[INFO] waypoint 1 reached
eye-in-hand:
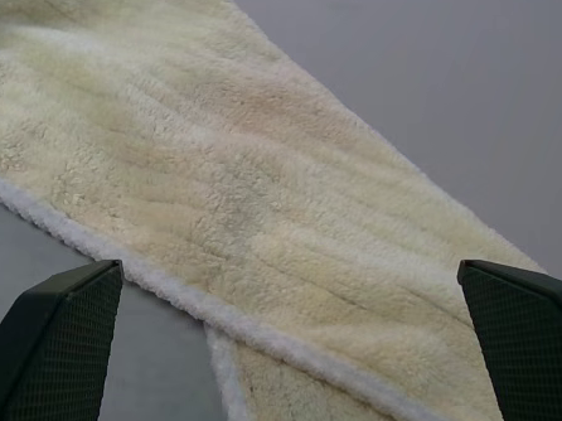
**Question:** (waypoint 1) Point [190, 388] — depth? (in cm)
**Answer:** 16.6 cm.

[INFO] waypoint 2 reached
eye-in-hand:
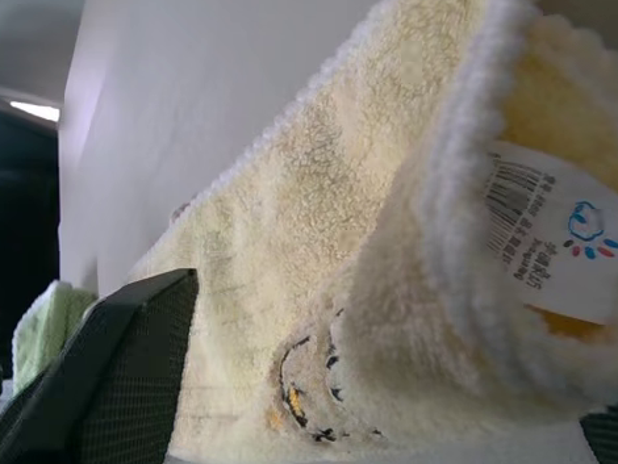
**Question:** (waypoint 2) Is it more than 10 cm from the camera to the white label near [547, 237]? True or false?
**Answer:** false

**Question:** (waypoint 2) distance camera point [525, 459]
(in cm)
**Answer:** Approximately 9.8 cm.

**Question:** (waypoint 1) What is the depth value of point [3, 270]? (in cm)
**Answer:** Around 17.7 cm.

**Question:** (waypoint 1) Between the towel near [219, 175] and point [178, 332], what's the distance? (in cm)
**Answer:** Close to 7.0 cm.

